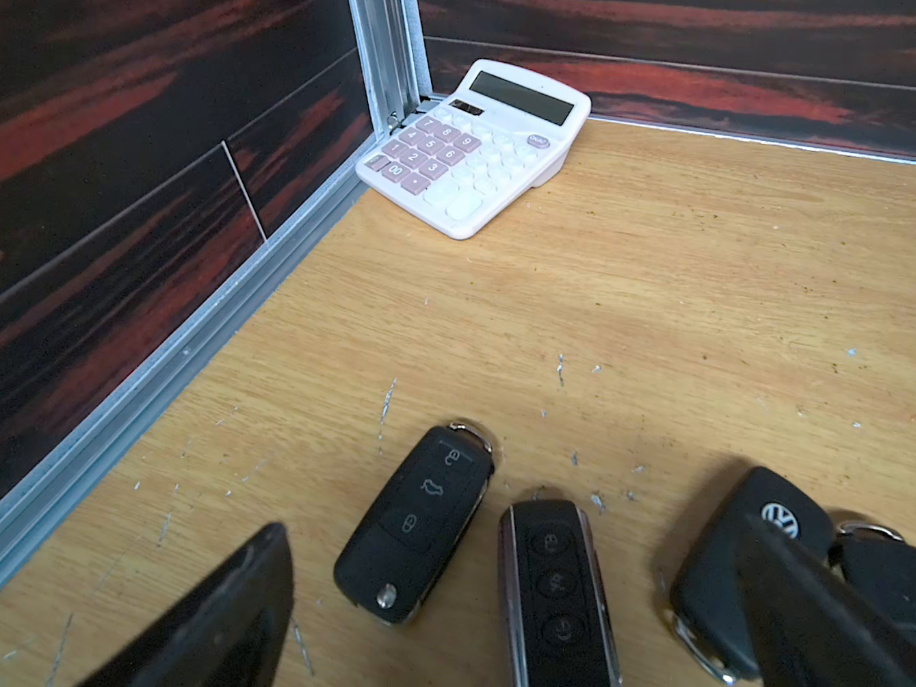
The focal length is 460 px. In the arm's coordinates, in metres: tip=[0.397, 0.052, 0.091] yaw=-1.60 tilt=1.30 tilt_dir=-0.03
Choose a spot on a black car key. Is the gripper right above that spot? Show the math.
Black car key: pixel (403, 543)
Spot straight below the gripper: (507, 634)
Gap right in the picture ≈ -0.038 m
Gap up in the picture ≈ 0.027 m
Picture right, in the arm's axes = (cos(yaw), sin(yaw)) = (cos(-1.60), sin(-1.60)) = (-0.029, -1.000)
Picture up, in the arm's axes = (-sin(yaw), cos(yaw)) = (1.000, -0.029)
Move = gap right × picture right + gap up × picture up = -0.038 × (-0.029, -1.000) + 0.027 × (1.000, -0.029) = (0.028, 0.037) m
Goal = tip + move = (0.397, 0.052) + (0.028, 0.037) = (0.425, 0.089) m
Distance to move = √(0.028² + 0.037²) = 0.046 m
Lined up (within 0.02 m)? 0.046 ≥ 0.02, so no
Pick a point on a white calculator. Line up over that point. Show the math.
White calculator: pixel (489, 141)
Spot straight below the gripper: (507, 634)
Gap right in the picture ≈ -0.012 m
Gap up in the picture ≈ 0.285 m
Picture right, in the arm's axes = (cos(yaw), sin(yaw)) = (cos(-1.60), sin(-1.60)) = (-0.029, -1.000)
Picture up, in the arm's axes = (-sin(yaw), cos(yaw)) = (1.000, -0.029)
Move = gap right × picture right + gap up × picture up = -0.012 × (-0.029, -1.000) + 0.285 × (1.000, -0.029) = (0.285, 0.004) m
Goal = tip + move = (0.397, 0.052) + (0.285, 0.004) = (0.682, 0.056) m
Distance to move = √(0.285² + 0.004²) = 0.285 m
Lined up before moving (within 0.02 m)? 0.285 ≥ 0.02, so no
